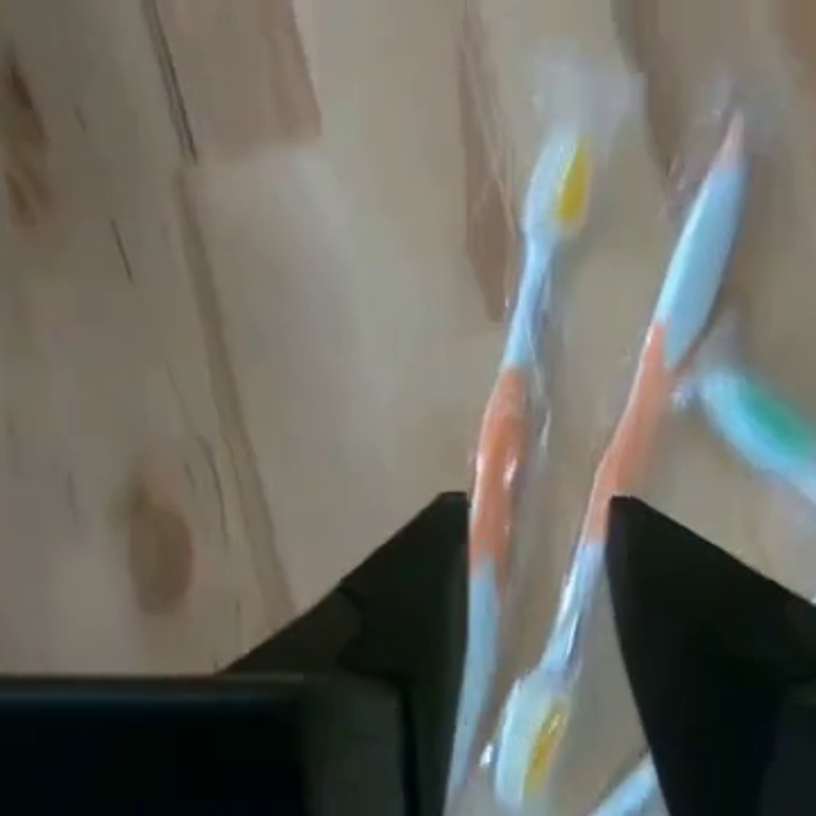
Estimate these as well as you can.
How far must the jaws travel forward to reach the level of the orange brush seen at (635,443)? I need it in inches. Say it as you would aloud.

Three inches

